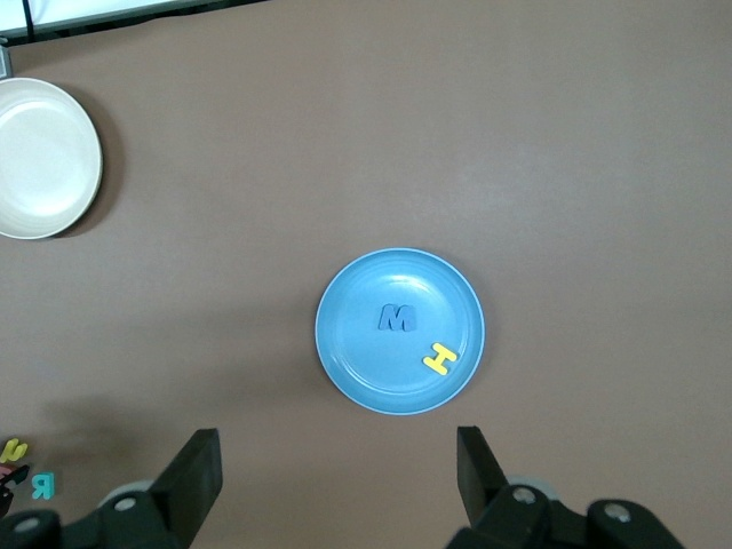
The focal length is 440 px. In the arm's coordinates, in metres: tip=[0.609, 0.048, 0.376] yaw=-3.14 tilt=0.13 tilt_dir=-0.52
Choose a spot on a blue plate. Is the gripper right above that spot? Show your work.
Blue plate: pixel (400, 326)
Going straight down, the gripper lands at: (391, 310)
Gap right in the picture ≈ 0.010 m
Gap up in the picture ≈ -0.020 m
Picture right, in the arm's axes = (cos(yaw), sin(yaw)) = (cos(-3.14), sin(-3.14)) = (-1.000, -0.002)
Picture up, in the arm's axes = (-sin(yaw), cos(yaw)) = (0.002, -1.000)
Move = gap right × picture right + gap up × picture up = 0.010 × (-1.000, -0.002) + (-0.020) × (0.002, -1.000) = (-0.010, 0.020) m
Target = tip + move = (0.609, 0.048) + (-0.010, 0.020) = (0.599, 0.068) m
Length of the move = √((-0.010)² + 0.020²) = 0.022 m
Lined up (within 0.02 m)? 0.022 ≥ 0.02, so no
